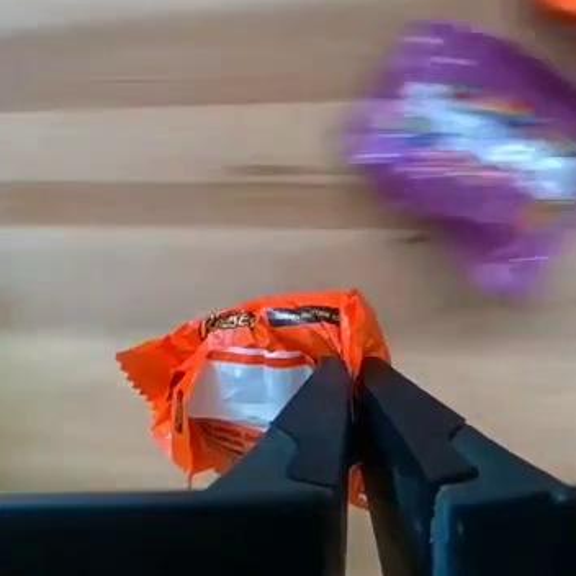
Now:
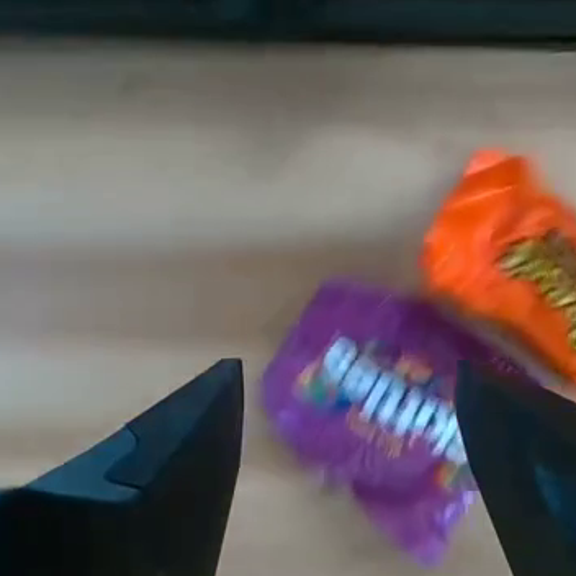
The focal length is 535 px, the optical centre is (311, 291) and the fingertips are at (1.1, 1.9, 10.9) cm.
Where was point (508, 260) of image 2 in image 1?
out of view
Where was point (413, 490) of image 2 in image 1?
[506, 229]
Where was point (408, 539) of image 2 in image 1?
[500, 284]
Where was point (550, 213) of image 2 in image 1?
out of view
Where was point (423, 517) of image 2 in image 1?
[515, 260]
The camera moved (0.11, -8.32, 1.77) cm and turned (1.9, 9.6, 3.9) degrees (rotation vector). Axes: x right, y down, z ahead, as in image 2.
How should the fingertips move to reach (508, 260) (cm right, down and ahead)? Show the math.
In image 1: out of view, so can't triangulate
Depth by eye ≈ 16.7 cm
Right of the camera = (x - centre x) * depth / focal length = (508 - 311) * 16.7 / 535 = 6.1 cm
Down from the camera = (y - centre y) * depth / focal length = (260 - 291) * 16.7 / 535 = -1.0 cm
From the fingertips = (right, down, depth) - fingertips = (6.1, -1.0, 16.7) - (1.1, 1.9, 10.9) = (5.0, -2.9, 5.8) cm
Would the fingertips close on that exact spot? no
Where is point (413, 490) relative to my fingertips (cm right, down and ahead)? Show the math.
In image 1: (506, 229)
Lens distortion: small
With the camera's turn undone = (506, 229) rotated by (-1.9, -9.6, -3.9) degrees = (405, 240)
Parallax in y = 240 - 490 = -250 px
Pixels from centre = 240 - 291 = -51 px
Depth = (focal length * move down - pixels from centre * move ahead) / parallax = (535 * (-8.32) - (-51) * 1.77) / (-250) = (-4451.2 - (-90.27)) / (-250) = -4360.93 / (-250) = 17.4 cm
Right of the camera = (x - centre x) * depth / focal length = (413 - 311) * 17.4 / 535 = 3.3 cm
Down from the camera = (y - centre y) * depth / focal length = (490 - 291) * 17.4 / 535 = 6.5 cm
From the fingertips = (right, down, depth) - fingertips = (3.3, 6.5, 17.4) - (1.1, 1.9, 10.9) = (2.2, 4.6, 6.5) cm
Would the fingertips close on that exact spot? no
